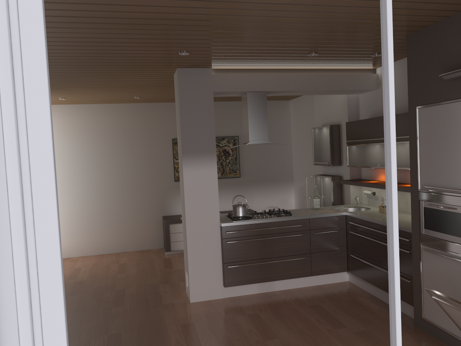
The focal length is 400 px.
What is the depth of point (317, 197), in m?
5.262
